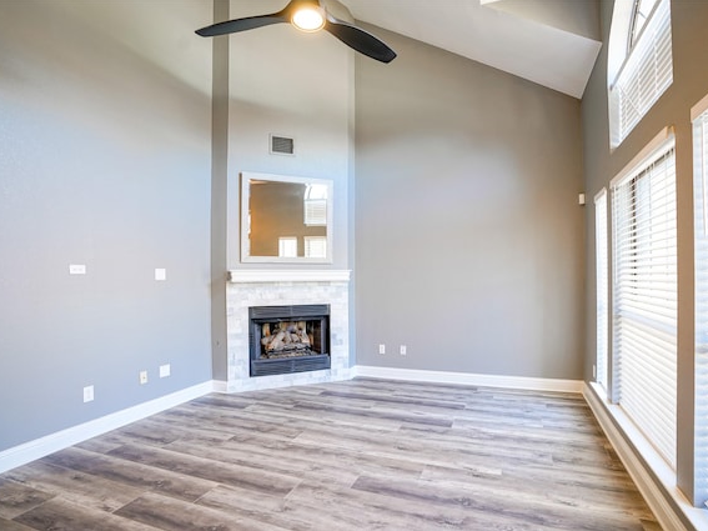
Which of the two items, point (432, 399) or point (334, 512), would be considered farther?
point (432, 399)

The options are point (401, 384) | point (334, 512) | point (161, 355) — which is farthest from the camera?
point (401, 384)

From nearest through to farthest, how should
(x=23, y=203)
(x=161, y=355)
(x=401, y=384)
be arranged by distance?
(x=23, y=203), (x=161, y=355), (x=401, y=384)

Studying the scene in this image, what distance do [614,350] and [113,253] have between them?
413 centimetres

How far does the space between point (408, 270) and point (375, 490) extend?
8.64ft

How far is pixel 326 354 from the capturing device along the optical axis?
437 centimetres

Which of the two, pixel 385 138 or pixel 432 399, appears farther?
pixel 385 138

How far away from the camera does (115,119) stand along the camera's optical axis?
3135 millimetres

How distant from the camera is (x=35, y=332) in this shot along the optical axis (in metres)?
2.60

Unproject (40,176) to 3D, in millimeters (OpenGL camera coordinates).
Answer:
(-2215, 629, -2629)

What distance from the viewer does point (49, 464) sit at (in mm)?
2542

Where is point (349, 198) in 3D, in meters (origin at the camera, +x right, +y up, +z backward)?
(-0.06, 0.84, -4.50)

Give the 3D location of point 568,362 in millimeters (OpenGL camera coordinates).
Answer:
(2321, -1050, -3853)

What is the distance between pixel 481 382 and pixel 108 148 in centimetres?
432

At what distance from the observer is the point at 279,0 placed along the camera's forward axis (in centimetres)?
422

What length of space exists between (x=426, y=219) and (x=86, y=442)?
381 cm

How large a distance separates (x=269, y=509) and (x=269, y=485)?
9.2 inches

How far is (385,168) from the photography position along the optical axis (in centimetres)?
450

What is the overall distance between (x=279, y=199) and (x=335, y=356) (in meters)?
1.97

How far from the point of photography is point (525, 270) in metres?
3.99

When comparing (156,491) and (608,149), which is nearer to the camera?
(156,491)

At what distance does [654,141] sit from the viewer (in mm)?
1858

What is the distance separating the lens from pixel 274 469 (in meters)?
2.43
